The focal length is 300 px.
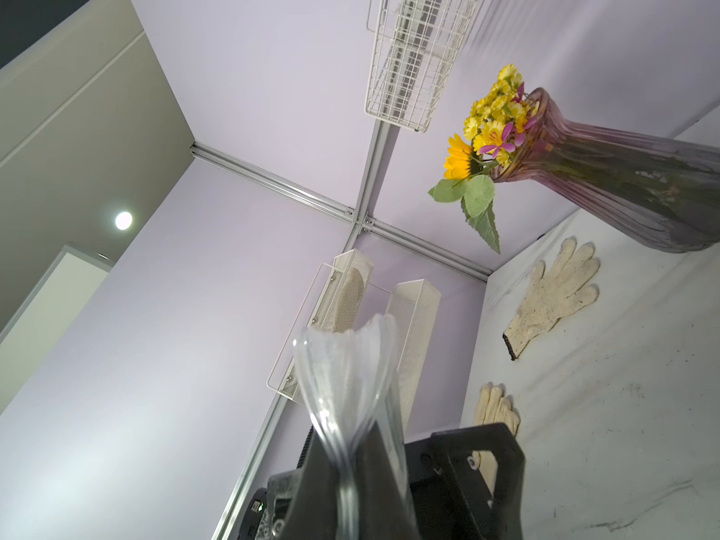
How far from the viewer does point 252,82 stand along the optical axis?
24.68 inches

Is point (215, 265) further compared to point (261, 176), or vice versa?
point (261, 176)

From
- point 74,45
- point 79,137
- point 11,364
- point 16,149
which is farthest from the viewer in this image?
point 79,137

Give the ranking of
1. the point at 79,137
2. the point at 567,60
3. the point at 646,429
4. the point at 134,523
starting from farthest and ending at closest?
the point at 79,137 → the point at 134,523 → the point at 567,60 → the point at 646,429

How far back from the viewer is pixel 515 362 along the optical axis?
22.78 inches

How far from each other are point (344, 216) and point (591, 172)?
2.016ft

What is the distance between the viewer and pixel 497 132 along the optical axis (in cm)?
31.0

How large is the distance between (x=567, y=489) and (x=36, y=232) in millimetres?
1937

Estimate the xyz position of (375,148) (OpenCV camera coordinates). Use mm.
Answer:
(30, -239, 638)

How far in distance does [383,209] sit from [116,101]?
1568 mm

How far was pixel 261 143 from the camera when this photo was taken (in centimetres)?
78.1

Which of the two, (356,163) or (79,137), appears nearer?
(356,163)

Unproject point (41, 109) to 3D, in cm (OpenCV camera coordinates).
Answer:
(-130.8, -61.4, 115.1)

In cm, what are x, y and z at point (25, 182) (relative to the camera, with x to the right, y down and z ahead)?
(-138.4, -33.5, 116.3)

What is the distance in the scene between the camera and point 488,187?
35.7cm

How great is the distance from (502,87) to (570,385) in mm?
373

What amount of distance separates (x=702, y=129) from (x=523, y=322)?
1.105 ft

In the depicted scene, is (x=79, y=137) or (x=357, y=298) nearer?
(x=357, y=298)

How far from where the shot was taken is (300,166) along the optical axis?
795 mm

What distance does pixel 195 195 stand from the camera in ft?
2.80

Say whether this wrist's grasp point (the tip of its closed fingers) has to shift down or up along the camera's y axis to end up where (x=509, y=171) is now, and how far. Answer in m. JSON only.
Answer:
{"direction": "up", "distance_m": 0.146}

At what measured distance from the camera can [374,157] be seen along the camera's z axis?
0.66 meters

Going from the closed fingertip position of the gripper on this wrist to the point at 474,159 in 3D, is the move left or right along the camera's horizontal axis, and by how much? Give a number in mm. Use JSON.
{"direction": "right", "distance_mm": 138}

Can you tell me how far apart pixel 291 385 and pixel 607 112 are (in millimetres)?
721

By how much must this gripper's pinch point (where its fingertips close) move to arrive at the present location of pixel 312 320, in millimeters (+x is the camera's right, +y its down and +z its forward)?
(-115, 67, 654)

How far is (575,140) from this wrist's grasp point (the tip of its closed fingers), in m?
0.35

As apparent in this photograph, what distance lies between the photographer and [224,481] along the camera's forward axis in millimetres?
631
